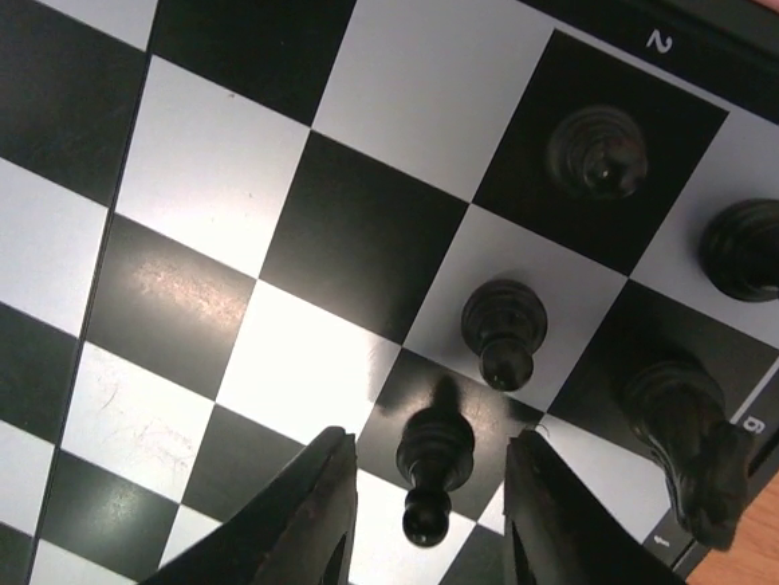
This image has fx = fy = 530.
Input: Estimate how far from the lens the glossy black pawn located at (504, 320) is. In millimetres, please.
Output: Its depth is about 88 millimetres.
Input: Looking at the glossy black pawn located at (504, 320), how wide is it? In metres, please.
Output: Approximately 0.015 metres.
